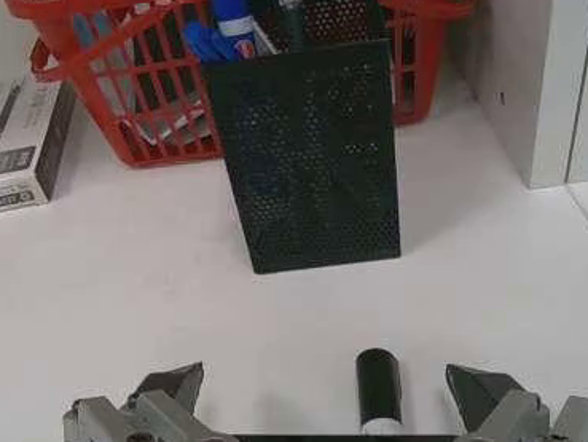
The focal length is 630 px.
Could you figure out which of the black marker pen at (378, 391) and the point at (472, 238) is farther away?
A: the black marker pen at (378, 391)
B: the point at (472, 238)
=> B: the point at (472, 238)
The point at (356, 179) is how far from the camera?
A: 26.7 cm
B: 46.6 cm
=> A: 26.7 cm
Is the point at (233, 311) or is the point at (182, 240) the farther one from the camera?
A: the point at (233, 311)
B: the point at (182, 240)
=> B: the point at (182, 240)
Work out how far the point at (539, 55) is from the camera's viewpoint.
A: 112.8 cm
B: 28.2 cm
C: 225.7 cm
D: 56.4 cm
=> B: 28.2 cm
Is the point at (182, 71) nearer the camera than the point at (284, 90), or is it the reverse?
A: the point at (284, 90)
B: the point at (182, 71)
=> A: the point at (284, 90)
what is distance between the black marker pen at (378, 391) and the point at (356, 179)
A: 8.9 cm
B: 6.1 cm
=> A: 8.9 cm
